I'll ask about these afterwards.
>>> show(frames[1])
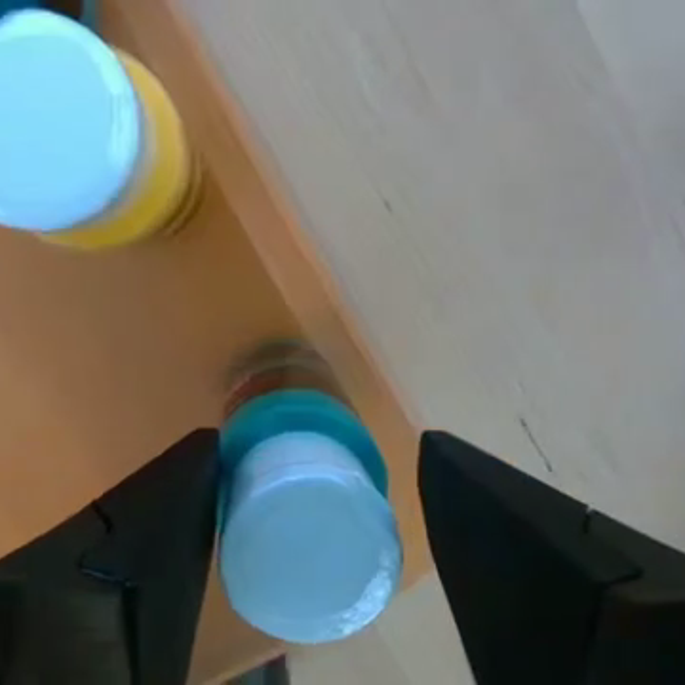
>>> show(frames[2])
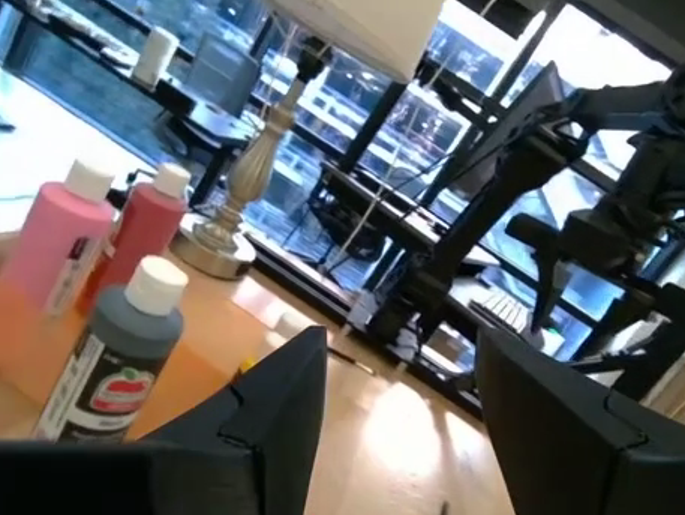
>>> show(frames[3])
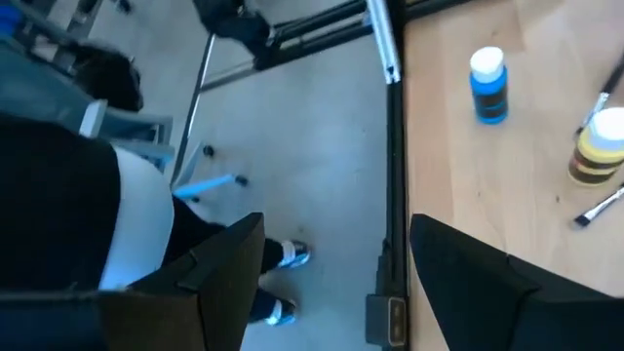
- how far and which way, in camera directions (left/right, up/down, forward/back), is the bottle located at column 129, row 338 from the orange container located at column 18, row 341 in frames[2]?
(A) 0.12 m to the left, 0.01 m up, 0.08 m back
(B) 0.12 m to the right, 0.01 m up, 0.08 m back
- (B) 0.12 m to the right, 0.01 m up, 0.08 m back
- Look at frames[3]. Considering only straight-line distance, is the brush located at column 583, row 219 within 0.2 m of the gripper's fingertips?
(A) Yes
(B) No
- (B) No
